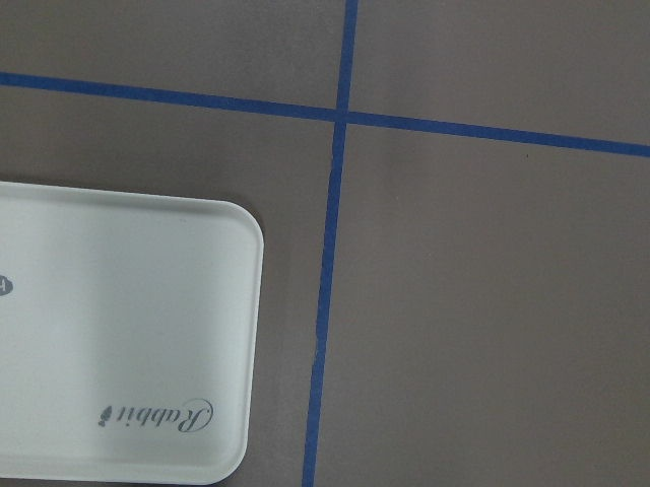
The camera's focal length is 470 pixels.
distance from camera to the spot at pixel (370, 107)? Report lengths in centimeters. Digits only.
39.1

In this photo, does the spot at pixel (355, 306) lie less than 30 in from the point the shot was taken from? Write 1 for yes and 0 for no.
1

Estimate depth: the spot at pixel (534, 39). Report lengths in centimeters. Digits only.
40.4

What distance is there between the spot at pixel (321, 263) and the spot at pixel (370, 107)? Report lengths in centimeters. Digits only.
13.7

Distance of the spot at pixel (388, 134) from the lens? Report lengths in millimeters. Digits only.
393

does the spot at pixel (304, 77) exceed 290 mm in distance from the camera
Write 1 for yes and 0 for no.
1

